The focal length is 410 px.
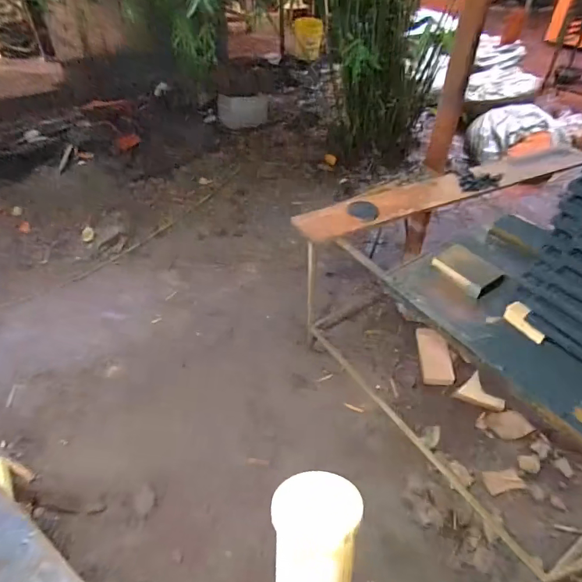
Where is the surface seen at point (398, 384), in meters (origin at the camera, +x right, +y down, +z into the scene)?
(0.496, 0.429, 1.872)

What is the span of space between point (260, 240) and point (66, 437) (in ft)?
4.953

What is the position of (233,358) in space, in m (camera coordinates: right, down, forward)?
(-0.280, 0.331, 1.988)

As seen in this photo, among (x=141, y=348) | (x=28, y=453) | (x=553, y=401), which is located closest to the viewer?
(x=553, y=401)

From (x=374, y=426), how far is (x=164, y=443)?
0.850 metres

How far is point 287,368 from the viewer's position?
200.3 cm

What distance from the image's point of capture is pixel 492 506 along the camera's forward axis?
1.502 metres

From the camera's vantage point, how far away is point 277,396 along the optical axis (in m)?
1.720

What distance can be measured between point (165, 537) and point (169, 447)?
30.3cm

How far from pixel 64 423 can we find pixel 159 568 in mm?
777

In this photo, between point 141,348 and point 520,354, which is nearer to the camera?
point 520,354

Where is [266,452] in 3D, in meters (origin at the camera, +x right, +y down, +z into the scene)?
(-0.097, 0.630, 1.591)

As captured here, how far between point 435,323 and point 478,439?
0.878m

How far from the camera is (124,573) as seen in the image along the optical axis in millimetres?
1377

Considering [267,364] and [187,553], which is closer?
[187,553]

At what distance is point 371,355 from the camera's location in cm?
198.9

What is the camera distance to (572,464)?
5.287 feet

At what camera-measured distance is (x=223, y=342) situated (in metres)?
2.030

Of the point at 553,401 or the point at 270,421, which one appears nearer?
the point at 553,401

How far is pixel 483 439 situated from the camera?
5.412 feet

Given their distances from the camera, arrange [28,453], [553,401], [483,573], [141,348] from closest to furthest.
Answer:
[553,401] → [483,573] → [28,453] → [141,348]

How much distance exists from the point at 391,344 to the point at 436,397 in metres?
0.343

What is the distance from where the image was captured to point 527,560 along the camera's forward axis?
4.090ft
